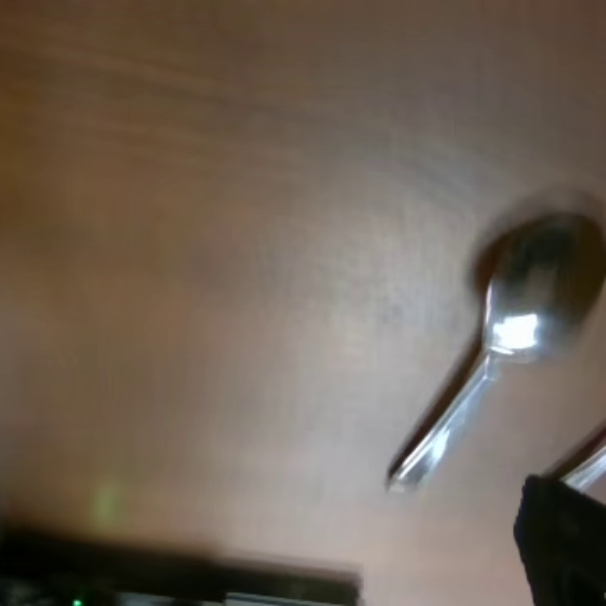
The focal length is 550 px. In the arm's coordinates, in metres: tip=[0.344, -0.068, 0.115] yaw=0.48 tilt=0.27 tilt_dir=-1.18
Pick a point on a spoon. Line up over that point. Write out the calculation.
Spoon: pixel (546, 283)
Going straight down, the gripper lands at: (262, 171)
Gap right in the picture ~ 0.110 m
Gap up in the picture ~ -0.040 m
Picture right, in the arm's axes = (cos(yaw), sin(yaw)) = (cos(0.48), sin(0.48)) = (0.887, 0.462)
Picture up, in the arm's axes = (-sin(yaw), cos(yaw)) = (-0.462, 0.887)
Move = gap right * picture right + gap up * picture up = 0.110 * (0.887, 0.462) + (-0.040) * (-0.462, 0.887) = (0.116, 0.015) m
Target = tip + move = (0.344, -0.068) + (0.116, 0.015) = (0.460, -0.053) m
Distance to move = sqrt(0.116**2 + 0.015**2) = 0.117 m
Already lined up (within 0.02 m)? 0.117 >= 0.02, so no
